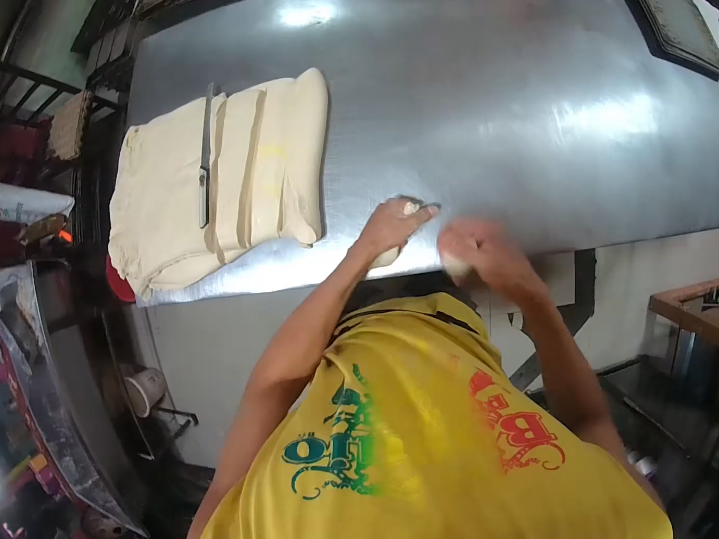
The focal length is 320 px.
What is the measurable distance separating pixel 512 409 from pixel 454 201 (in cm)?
42.3

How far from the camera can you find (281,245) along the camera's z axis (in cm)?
59.2

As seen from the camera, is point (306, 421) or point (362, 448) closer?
point (362, 448)

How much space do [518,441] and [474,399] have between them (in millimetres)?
58

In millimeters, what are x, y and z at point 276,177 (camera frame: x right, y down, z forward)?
(-154, -166, 552)

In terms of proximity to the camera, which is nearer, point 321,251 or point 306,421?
point 306,421

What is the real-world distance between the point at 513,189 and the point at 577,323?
1.255 meters

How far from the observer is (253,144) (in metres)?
0.549

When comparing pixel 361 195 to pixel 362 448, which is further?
pixel 361 195

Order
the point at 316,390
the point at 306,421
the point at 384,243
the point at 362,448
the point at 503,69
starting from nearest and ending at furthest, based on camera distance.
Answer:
the point at 362,448 → the point at 306,421 → the point at 316,390 → the point at 384,243 → the point at 503,69

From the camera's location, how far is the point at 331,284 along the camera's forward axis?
438 millimetres

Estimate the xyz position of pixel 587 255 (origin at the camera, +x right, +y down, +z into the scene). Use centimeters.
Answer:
(117.1, -7.0, 133.7)

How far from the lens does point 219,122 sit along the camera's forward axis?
0.541 meters

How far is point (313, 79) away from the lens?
1.718ft

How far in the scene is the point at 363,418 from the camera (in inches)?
9.26

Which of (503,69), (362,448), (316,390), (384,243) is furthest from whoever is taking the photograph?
(503,69)

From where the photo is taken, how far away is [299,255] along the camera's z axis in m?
0.593

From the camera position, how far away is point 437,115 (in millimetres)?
553

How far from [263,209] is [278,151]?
0.110 meters

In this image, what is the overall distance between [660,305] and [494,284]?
1.693 meters

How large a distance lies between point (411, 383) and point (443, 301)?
0.288 m

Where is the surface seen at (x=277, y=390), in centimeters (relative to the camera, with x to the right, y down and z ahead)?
(-9.5, 13.6, 33.3)

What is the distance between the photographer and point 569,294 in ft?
4.509
